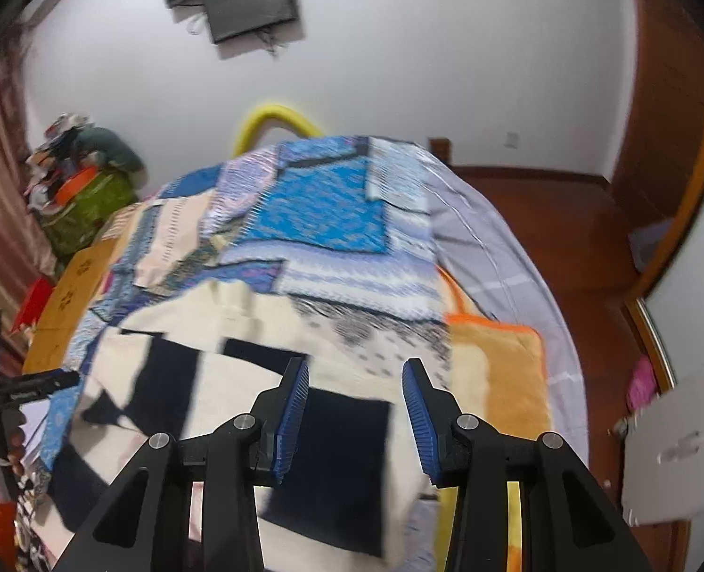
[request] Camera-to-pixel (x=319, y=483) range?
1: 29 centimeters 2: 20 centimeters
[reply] 2
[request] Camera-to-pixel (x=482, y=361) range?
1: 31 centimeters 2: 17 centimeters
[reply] 1
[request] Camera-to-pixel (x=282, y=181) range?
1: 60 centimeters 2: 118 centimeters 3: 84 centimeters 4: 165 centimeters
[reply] 1
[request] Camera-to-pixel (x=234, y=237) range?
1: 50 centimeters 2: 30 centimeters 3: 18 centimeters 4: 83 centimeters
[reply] 1
